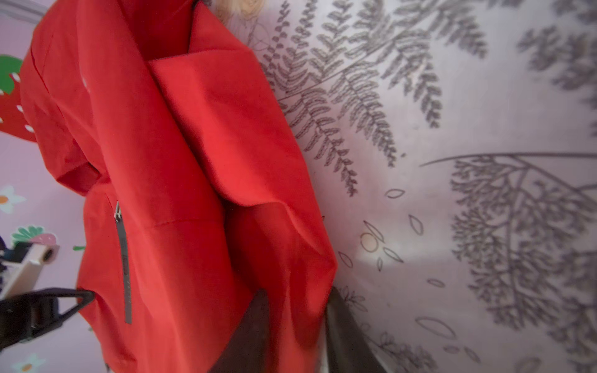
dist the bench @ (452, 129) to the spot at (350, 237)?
Roughly 2.0 in.

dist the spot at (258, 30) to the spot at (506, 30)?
Roughly 4.0 in.

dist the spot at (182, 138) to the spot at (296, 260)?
Roughly 3.0 in.

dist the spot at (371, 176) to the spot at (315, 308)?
Roughly 2.1 in.

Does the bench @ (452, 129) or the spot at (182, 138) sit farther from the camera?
The spot at (182, 138) lies farther out.

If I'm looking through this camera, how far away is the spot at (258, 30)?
4.4 in or so.

